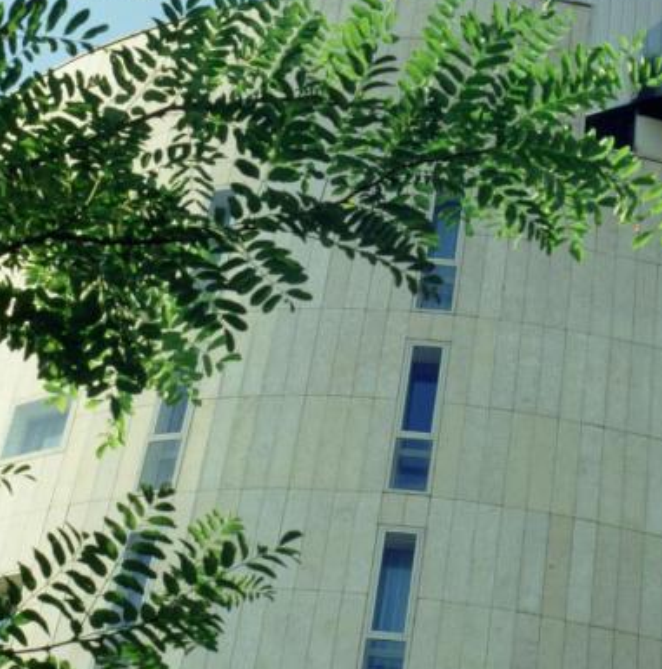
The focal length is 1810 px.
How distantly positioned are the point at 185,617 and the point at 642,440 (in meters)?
18.5

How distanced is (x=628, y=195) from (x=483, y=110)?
0.85 meters

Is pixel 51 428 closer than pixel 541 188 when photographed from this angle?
No

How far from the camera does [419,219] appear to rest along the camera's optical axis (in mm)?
6001

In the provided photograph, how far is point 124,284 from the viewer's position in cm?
601

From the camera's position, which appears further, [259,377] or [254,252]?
[259,377]

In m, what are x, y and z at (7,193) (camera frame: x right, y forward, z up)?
(-0.99, 5.58, 0.43)

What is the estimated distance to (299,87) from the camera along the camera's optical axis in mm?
6292

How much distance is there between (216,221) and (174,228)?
39 centimetres

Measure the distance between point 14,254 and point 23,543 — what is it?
19791 millimetres

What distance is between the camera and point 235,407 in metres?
24.4

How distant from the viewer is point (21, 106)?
5969 mm

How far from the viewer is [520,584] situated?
22.7 metres

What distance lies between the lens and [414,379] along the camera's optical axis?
24.6 meters

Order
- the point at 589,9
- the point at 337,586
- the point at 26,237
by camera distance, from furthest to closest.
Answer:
the point at 589,9 > the point at 337,586 > the point at 26,237

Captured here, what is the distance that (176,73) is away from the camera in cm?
649

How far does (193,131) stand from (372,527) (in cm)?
1715

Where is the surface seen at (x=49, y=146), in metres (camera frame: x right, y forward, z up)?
(-0.91, 5.86, 0.61)

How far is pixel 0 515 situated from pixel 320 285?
5475 millimetres

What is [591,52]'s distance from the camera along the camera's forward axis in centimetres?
656

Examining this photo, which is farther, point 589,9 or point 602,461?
point 589,9

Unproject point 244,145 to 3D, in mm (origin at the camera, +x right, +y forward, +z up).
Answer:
(-294, 6112, 639)

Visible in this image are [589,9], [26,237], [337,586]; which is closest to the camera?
[26,237]
